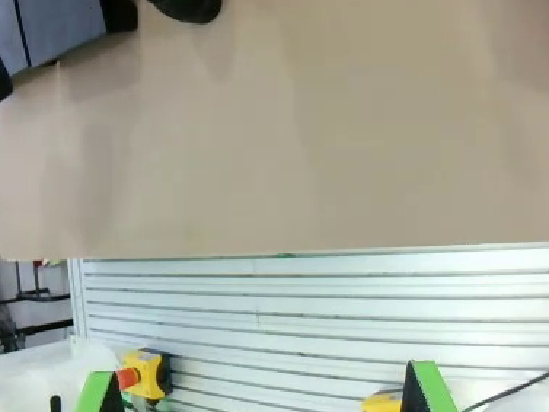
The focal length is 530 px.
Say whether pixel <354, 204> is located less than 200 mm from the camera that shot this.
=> No.
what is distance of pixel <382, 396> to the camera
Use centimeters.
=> 65.8 cm.
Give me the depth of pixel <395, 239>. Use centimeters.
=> 54.0 cm.
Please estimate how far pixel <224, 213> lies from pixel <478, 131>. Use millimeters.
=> 329 mm.
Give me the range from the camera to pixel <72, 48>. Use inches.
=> 29.4 in.
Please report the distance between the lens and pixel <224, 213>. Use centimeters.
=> 66.9 cm.
